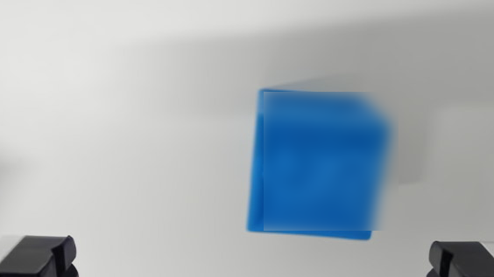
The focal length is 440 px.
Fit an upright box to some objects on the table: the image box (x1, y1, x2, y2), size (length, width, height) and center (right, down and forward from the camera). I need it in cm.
1. blue box: [247, 89, 390, 239], [5.6, 5.2, 5.3], [3.1, 0.9, 20.5] cm

